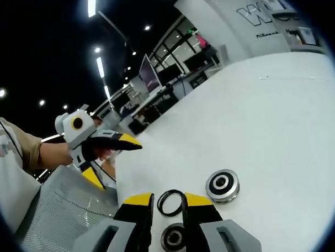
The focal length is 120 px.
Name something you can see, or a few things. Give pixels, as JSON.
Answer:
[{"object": "ring", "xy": [172, 202]}]

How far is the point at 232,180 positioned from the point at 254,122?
5.32 inches

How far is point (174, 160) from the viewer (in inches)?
9.51

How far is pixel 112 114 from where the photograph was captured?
399.3 centimetres

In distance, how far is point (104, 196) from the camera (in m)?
0.24

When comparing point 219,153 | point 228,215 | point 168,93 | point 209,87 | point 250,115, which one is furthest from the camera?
point 168,93

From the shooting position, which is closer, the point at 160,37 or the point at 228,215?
the point at 228,215

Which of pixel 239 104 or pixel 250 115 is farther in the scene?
pixel 239 104

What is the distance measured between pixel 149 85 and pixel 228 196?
32.89 inches

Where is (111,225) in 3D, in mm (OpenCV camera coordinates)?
(-32, 54, 41)

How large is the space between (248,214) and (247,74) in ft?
1.77

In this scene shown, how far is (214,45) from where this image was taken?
1546mm

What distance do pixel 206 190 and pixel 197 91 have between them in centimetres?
59.9

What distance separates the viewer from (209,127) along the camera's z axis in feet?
0.88

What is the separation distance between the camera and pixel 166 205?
0.15 meters

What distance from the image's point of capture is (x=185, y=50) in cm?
291.3

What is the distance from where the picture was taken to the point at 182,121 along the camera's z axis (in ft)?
1.28

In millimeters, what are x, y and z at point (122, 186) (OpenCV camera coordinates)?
(-125, 163, 270)
